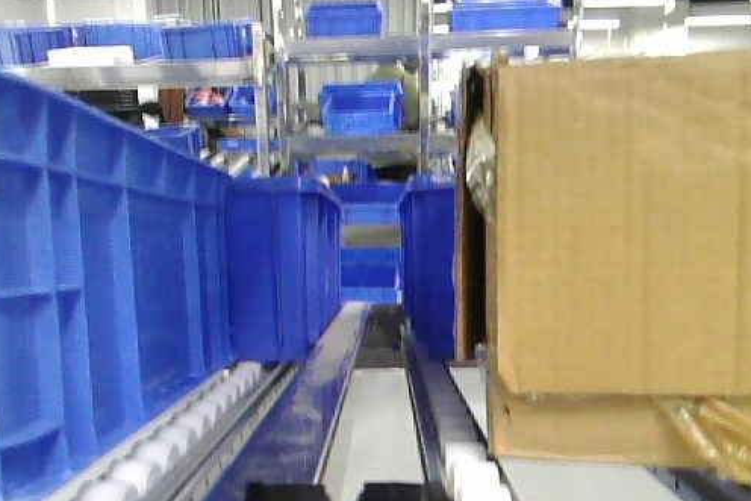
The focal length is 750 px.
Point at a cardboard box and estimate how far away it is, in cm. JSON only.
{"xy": [657, 245], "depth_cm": 33.9}
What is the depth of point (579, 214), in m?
0.343
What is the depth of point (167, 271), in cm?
48.1
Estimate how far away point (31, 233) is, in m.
0.299
